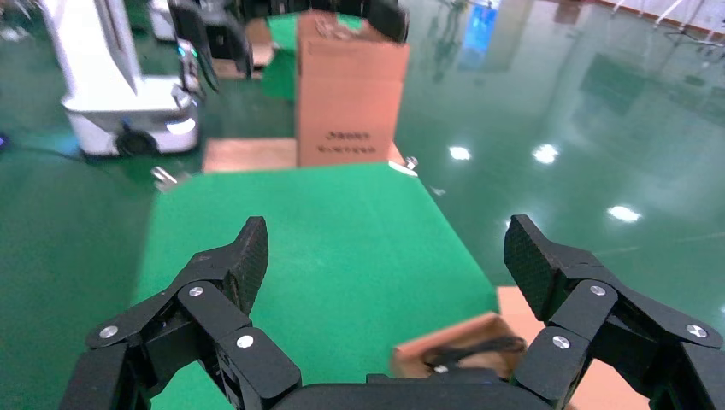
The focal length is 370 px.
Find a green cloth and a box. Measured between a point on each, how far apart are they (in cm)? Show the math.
Green cloth: at (376, 279), depth ≈ 65.4 cm
Box: at (353, 66), depth ≈ 132.6 cm
Gap across the image ≈ 63.7 cm
Depth gap = 132.6 - 65.4 = 67.2 cm
Straight-line distance = √(gap across the image² + depth gap²) = √(63.7² + 67.2²) = 92.6 cm
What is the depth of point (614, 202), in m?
1.92
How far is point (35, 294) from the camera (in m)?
1.23
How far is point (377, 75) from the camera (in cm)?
136.0
